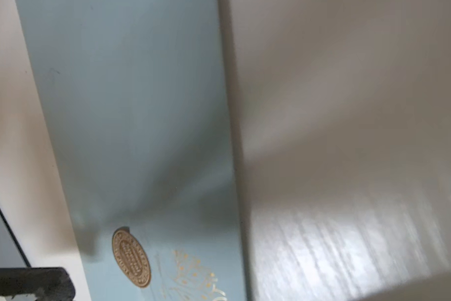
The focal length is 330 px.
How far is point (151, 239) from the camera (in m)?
0.139
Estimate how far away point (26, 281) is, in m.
0.171
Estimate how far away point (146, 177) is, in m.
0.127
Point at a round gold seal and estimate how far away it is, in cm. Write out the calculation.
Pixel: (130, 256)
Edges: (117, 229), (145, 286)
Span in pixels = sqrt((145 - 117)^2 + (286 - 229)^2) = 64 px
Actual span ≈ 2.8 cm
Depth = focal length * actual span / span in pixels = 330 * 2.8 / 64 = 14.4 cm
